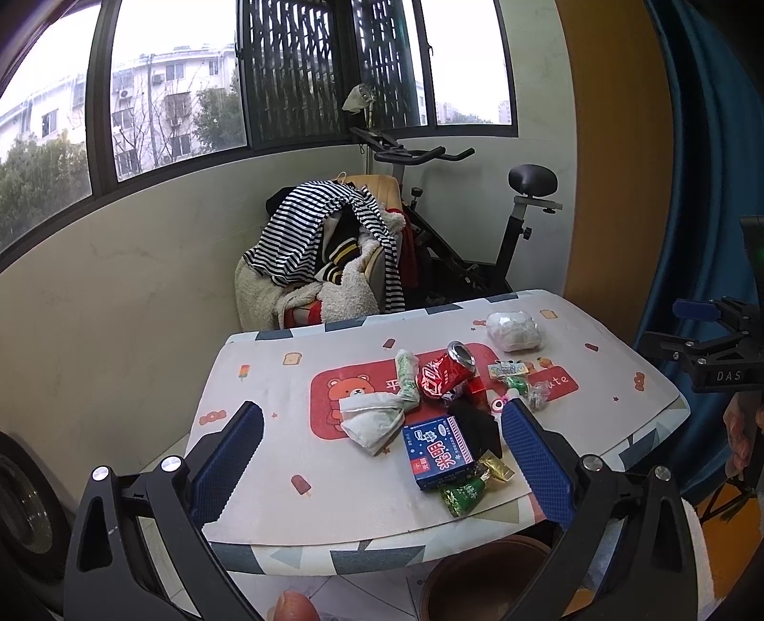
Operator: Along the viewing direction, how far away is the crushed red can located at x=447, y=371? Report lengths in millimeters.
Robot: roughly 491 millimeters
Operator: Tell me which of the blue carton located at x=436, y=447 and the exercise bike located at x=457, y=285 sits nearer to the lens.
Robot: the blue carton
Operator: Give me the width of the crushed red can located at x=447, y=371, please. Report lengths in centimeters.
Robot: roughly 10.4 centimeters
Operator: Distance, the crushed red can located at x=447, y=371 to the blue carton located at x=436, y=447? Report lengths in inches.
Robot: roughly 6.1 inches
